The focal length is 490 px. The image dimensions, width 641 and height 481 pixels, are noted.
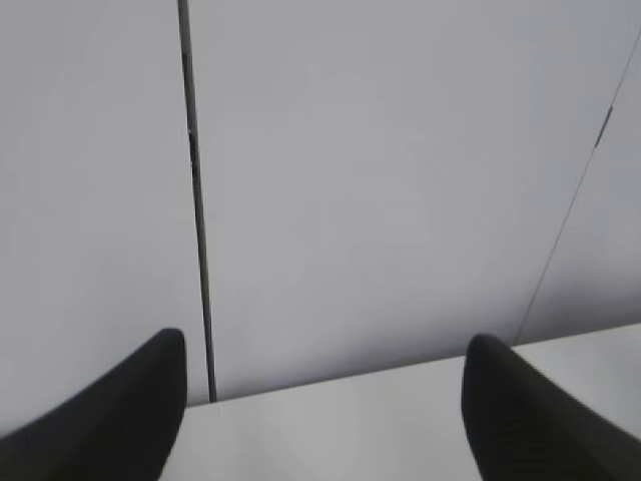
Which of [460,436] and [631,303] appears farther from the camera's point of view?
[631,303]

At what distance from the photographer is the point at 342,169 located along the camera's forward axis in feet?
1.338

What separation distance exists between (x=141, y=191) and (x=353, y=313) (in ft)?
0.849

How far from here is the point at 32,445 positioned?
2.72 inches

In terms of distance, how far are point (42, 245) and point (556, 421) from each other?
1.213 feet

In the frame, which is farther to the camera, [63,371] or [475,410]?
[63,371]

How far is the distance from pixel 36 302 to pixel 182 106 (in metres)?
0.198

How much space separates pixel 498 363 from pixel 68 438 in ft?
0.249

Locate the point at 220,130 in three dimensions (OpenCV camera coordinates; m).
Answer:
(-0.071, -0.067, 0.352)

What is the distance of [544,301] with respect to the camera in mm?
635

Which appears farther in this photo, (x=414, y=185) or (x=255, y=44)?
(x=414, y=185)

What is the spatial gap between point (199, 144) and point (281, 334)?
9.03 inches

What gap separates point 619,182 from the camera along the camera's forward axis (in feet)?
1.789

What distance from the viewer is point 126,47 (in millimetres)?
302

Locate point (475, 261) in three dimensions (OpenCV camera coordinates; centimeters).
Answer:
(17.0, 4.0, 54.2)

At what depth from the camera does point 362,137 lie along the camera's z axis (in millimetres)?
397

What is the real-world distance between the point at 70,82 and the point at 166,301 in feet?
0.644

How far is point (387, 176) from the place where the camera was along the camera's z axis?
1.412 feet

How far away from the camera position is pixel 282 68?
0.342 metres

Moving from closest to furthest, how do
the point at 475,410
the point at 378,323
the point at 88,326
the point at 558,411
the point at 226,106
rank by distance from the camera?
the point at 558,411 < the point at 475,410 < the point at 226,106 < the point at 88,326 < the point at 378,323

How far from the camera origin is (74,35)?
0.951 ft

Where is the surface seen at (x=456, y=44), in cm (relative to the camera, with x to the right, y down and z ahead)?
(10.4, -13.8, 38.0)

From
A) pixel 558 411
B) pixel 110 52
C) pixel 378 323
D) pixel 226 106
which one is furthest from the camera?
pixel 378 323
